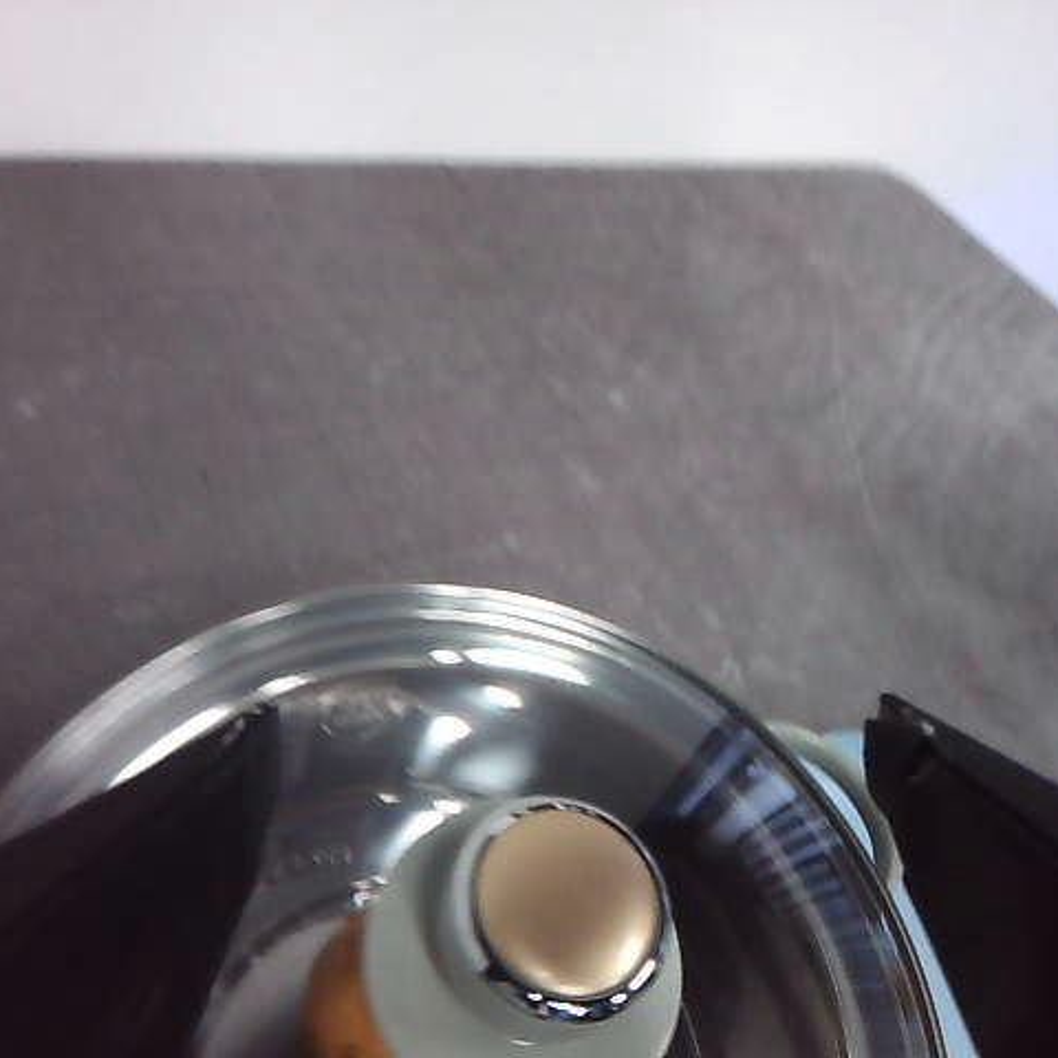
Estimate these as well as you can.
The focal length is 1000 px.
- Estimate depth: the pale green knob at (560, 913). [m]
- 0.20 m
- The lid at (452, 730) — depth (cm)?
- 33 cm
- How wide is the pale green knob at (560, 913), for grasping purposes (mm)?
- 40 mm
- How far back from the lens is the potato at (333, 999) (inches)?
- 11 in
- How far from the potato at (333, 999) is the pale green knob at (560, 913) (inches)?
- 5 in
